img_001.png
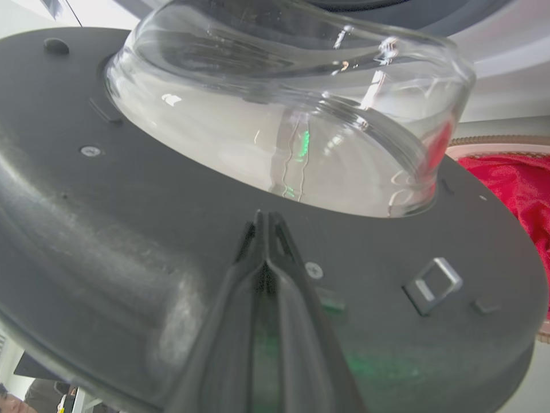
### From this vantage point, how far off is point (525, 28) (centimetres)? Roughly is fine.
It's about 27cm away.

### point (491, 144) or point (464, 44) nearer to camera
That's point (464, 44).

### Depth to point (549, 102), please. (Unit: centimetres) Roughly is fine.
Its depth is about 38cm.

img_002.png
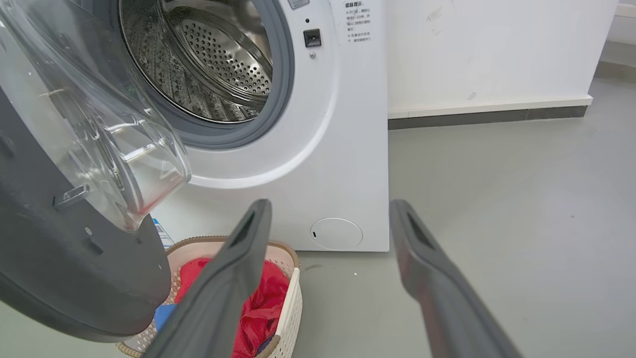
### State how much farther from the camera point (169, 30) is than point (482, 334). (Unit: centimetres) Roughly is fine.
The gap is 74cm.

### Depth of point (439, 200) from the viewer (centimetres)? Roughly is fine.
The camera is 80cm from point (439, 200).

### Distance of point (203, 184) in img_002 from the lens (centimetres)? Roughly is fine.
Depth: 60cm.

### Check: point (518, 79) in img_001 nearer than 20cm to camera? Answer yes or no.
no

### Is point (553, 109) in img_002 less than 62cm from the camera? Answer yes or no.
no

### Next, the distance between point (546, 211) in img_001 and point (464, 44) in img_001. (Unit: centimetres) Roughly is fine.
The distance is about 25cm.

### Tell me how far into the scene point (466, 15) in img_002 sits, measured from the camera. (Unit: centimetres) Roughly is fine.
Estimated at 86cm.

